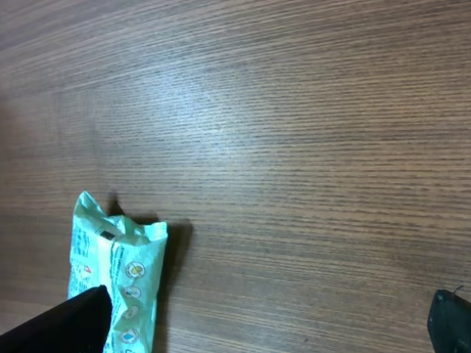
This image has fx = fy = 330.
Looking down the gripper's axis, the fingertips are behind the green packet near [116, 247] by 103 mm.
For alignment with the green packet, the direction of travel is left.
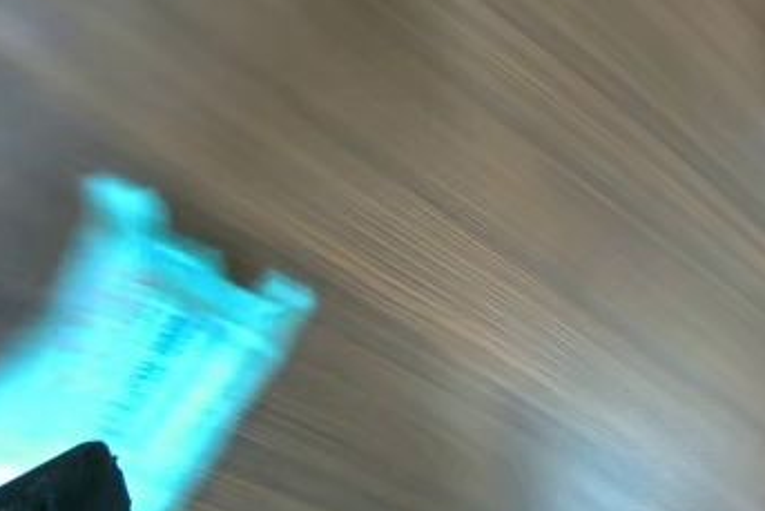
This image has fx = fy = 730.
Looking down the gripper's axis, the fingertips are behind the teal wipes pack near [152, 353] by 124 mm.
For alignment with the teal wipes pack, the direction of travel is left.
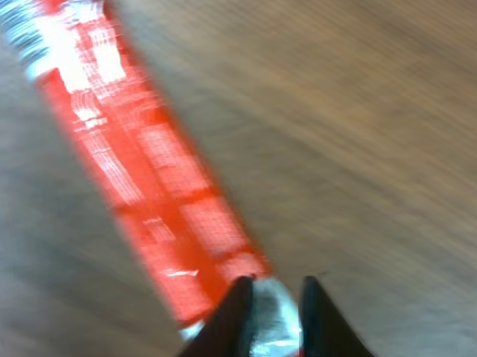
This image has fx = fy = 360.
Looking down the gripper's axis, the fingertips are behind the red packet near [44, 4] by 44 mm.
For alignment with the red packet, the direction of travel is left.
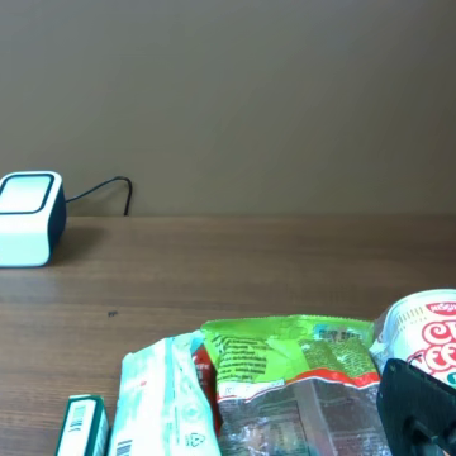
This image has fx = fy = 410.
Looking down the gripper's axis, the fingertips are behind the white barcode scanner by 378 mm.
For alignment with the green snack bag near [295, 369], the direction of travel is right.
